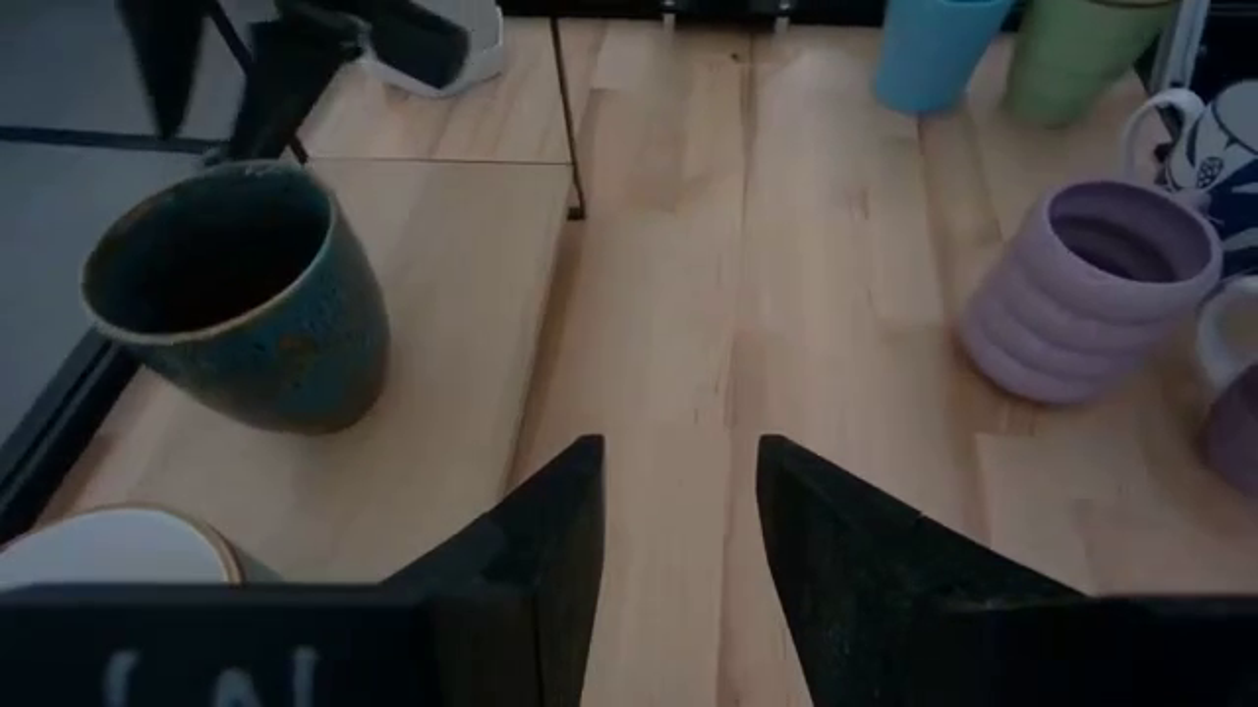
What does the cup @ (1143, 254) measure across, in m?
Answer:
Roughly 0.086m
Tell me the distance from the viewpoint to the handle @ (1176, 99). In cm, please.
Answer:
Roughly 38.4cm
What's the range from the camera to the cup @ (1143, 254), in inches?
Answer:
Roughly 13.4in
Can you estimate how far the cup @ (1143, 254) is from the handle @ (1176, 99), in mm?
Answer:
Roughly 124mm
